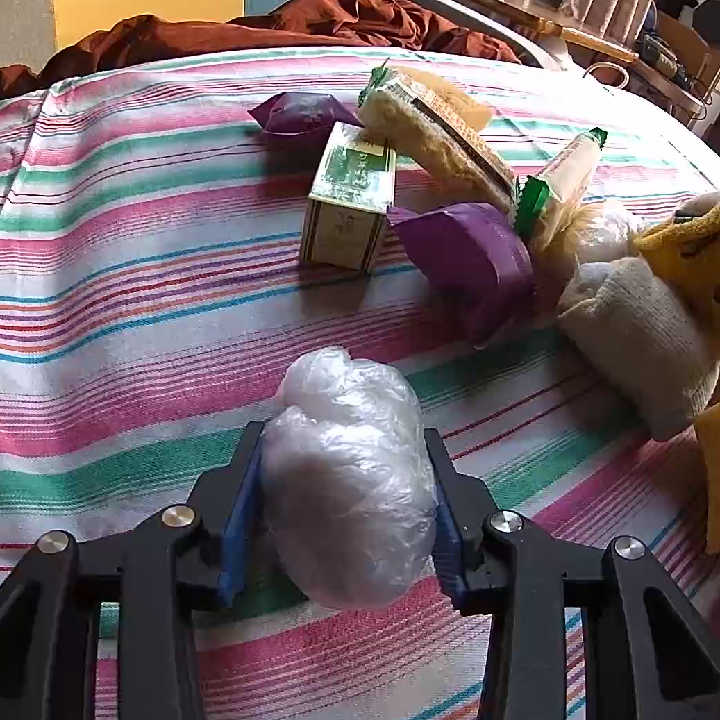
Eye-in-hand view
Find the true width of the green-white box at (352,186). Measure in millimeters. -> That'd be about 28 millimeters.
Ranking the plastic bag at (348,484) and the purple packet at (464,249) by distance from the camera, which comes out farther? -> The purple packet sits farther back.
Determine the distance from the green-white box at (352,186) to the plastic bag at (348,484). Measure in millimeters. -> It's about 110 millimeters.
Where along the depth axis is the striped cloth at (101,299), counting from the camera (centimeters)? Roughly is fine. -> I'd say 14 centimeters.
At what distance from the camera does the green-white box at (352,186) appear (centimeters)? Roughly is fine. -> It's roughly 15 centimeters from the lens.
